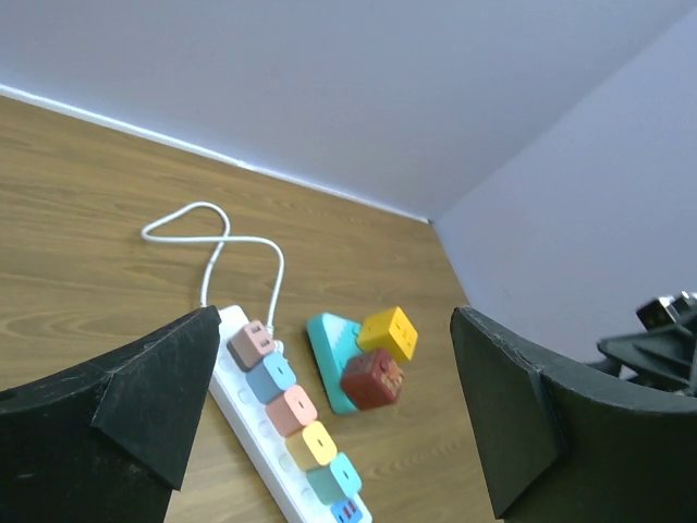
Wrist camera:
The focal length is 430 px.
From the look of it, the point at (x=453, y=271) is 1034 mm from the camera.
Measured from the camera, the point at (x=381, y=22) is 607 mm away.
The point at (x=25, y=347) has a depth from the camera of 384 mm.
Depth-wise, of the point at (x=423, y=43) and the point at (x=268, y=485), the nearer is the point at (x=268, y=485).
